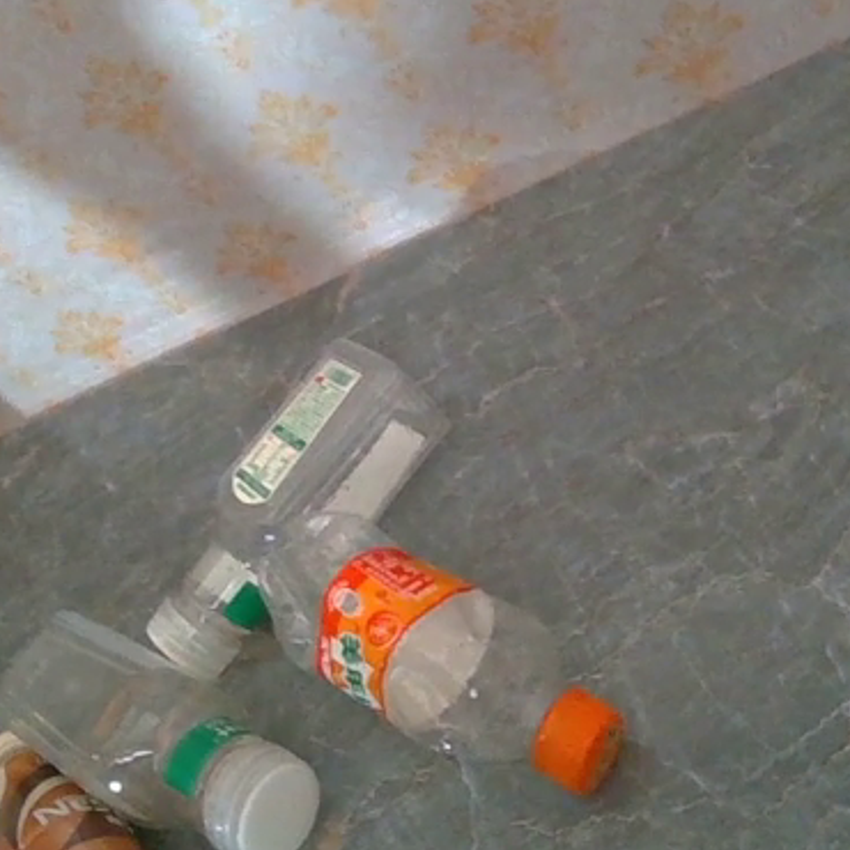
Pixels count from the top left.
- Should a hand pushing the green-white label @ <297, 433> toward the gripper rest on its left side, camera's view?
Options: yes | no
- yes
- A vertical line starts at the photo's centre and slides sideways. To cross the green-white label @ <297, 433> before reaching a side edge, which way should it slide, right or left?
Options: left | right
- left
